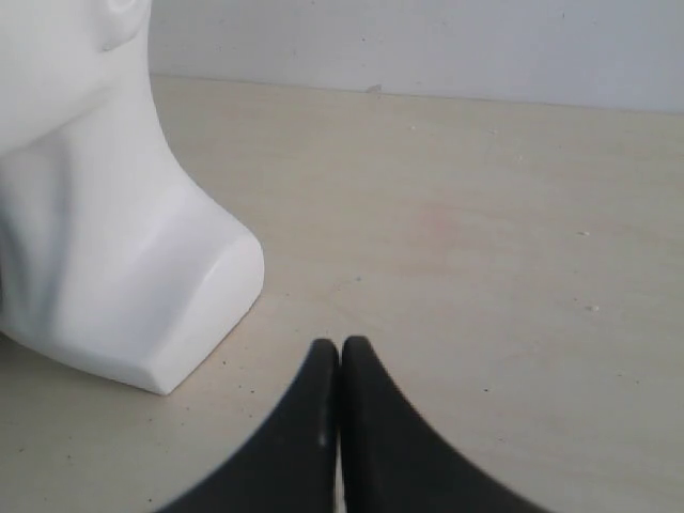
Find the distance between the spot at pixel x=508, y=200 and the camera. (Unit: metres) Depth: 0.474 metres.
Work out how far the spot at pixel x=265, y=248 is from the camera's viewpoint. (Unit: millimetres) Its depth is about 440 millimetres.
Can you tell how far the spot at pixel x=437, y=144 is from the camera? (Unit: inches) I'd estimate 22.4 inches.
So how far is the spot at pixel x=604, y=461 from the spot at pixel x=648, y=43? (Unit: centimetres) 45.3 centimetres
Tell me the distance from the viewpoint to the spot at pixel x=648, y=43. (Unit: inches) Estimated at 21.6 inches.
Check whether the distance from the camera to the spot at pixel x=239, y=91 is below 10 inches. no
